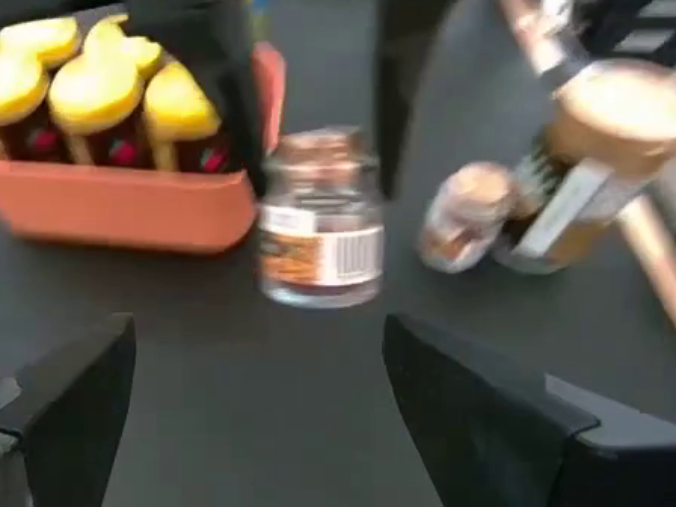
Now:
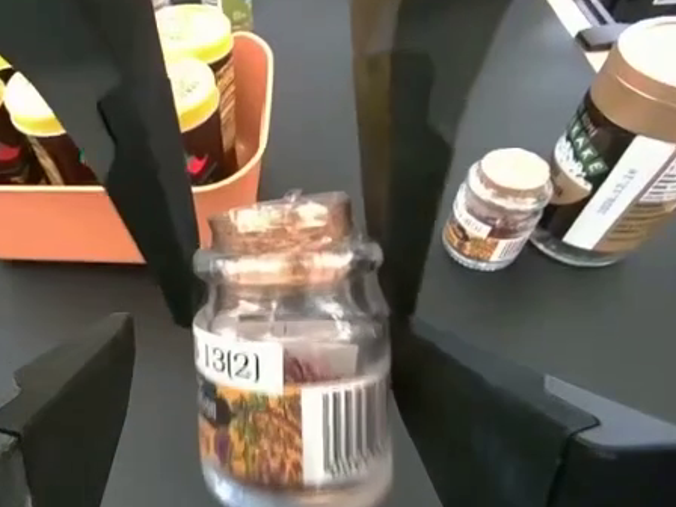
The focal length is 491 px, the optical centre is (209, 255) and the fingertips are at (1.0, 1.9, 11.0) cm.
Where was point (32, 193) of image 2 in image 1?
[72, 172]
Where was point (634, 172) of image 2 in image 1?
[578, 190]
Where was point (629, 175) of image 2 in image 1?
[574, 192]
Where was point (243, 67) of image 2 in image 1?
[259, 72]
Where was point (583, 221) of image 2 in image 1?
[534, 231]
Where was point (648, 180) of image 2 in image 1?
[589, 197]
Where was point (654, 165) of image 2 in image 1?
[594, 184]
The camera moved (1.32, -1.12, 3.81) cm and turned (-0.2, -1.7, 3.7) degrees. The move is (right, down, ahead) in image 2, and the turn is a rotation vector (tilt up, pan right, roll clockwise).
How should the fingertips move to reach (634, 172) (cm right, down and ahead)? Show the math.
Same point in image 1: (578, 190)
Lens distortion: small
Without the rotation = (578, 190) rotated by (0.2, 1.7, -3.7) degrees = (596, 162)
Parallax in x = 596 - 634 = -38 px
Pixels from centre = 596 - 209 = 387 px
Depth = (focal length * move right - pixels from centre * move ahead) / parallax = (491 * 1.32 - 387 * 3.81) / (-38) = (648.12 - 1474.47) / (-38) = -826.35 / (-38) = 21.7 cm
Right of the camera ≈ 19.1 cm
Down from the camera ≈ -3.7 cm
From the fingertips = (right, down, depth) - fingertips = (19.1, -3.7, 21.7) - (1.0, 1.9, 11.0) = (18.1, -5.6, 10.7) cm
Is that point where the fingertips would close? no
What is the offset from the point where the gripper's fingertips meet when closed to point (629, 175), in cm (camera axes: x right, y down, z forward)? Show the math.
Same point in image 1: (574, 192)
Lens distortion: small
Without the rotation = (574, 192) rotated by (0.2, 1.7, -3.7) degrees = (592, 164)
Parallax in x = 592 - 629 = -37 px
Pixels from centre = 592 - 209 = 383 px
Depth = (focal length * move right - pixels from centre * move ahead) / parallax = (491 * 1.32 - 383 * 3.81) / (-37) = (648.12 - 1459.23) / (-37) = -811.11 / (-37) = 21.9 cm
Right of the camera ≈ 19.1 cm
Down from the camera ≈ -3.6 cm
From the fingertips = (right, down, depth) - fingertips = (19.1, -3.6, 21.9) - (1.0, 1.9, 11.0) = (18.1, -5.5, 10.9) cm
Is that point where the fingertips would close? no
